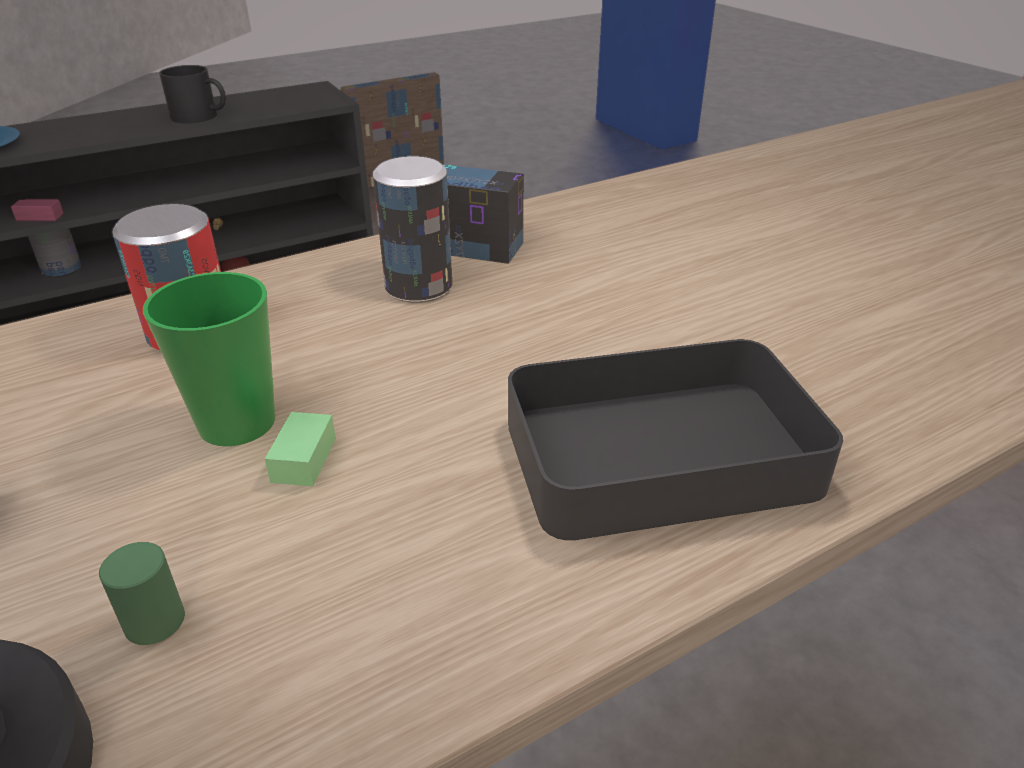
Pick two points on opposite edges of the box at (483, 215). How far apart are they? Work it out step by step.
True size: about 9.1 cm
Endpoints: (483, 169), (483, 259)
Apparent size = 259 - 169 = 90 px
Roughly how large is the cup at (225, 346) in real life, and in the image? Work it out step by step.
True size: about 12.6 cm
Endpoints: (193, 275), (265, 433)
Apparent size = sqrt((265 - 193)^2 + (433 - 275)^2) = 174 px
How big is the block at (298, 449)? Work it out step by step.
True size: about 5.6 cm
Endpoints: (283, 483), (316, 414)
Apparent size = sqrt((316 - 283)^2 + (483 - 414)^2) = 76 px
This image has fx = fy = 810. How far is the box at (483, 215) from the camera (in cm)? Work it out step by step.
Depth = focal length * true size / apparent size = 810 * 9.1 / 90 = 81.9 cm
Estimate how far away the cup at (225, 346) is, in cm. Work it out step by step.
Depth = focal length * true size / apparent size = 810 * 12.6 / 174 = 58.7 cm
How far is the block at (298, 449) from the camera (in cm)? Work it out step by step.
Depth = focal length * true size / apparent size = 810 * 5.6 / 76 = 59.7 cm
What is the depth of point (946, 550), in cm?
156.7
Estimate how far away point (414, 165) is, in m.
0.727
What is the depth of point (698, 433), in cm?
60.3
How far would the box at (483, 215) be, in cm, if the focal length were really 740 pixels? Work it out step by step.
Depth = focal length * true size / apparent size = 740 * 9.1 / 90 = 74.8 cm
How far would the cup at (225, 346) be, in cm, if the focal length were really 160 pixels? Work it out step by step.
Depth = focal length * true size / apparent size = 160 * 12.6 / 174 = 11.6 cm
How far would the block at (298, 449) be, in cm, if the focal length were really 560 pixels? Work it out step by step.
Depth = focal length * true size / apparent size = 560 * 5.6 / 76 = 41.3 cm
